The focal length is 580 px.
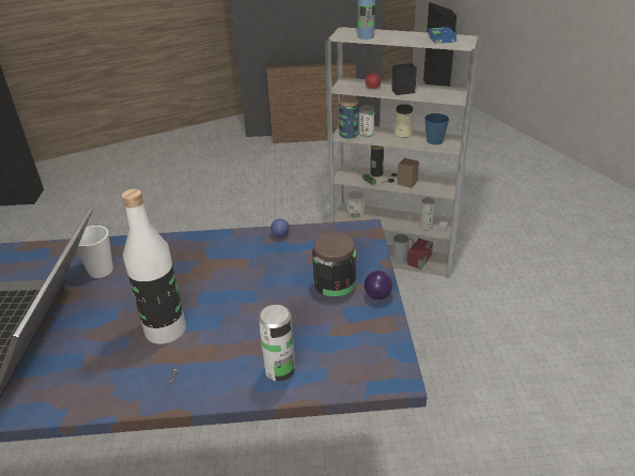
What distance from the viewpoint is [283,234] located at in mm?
1313

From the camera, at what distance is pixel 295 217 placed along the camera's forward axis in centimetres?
285.6

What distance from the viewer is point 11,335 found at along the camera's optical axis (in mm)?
1094

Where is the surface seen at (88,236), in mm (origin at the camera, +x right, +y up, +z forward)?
(-484, 3, 1236)

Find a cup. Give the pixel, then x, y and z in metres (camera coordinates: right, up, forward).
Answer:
(96, 252), at (-0.450, -0.030, 1.194)

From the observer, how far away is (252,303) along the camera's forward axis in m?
1.158

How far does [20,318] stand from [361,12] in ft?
4.672

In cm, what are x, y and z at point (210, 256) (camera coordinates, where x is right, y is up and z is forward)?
(-23.7, -4.0, 128.5)

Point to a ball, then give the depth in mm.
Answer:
(378, 285), 1116 mm

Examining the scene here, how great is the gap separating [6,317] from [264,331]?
0.550m

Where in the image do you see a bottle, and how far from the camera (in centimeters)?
(151, 275), 98.5 centimeters

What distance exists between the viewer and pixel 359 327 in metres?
1.092

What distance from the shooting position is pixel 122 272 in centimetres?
125.1

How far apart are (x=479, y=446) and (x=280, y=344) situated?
1.137 meters

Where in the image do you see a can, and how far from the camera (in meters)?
(277, 342), 0.939 meters

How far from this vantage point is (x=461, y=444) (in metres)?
1.819

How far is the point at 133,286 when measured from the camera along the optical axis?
1010mm
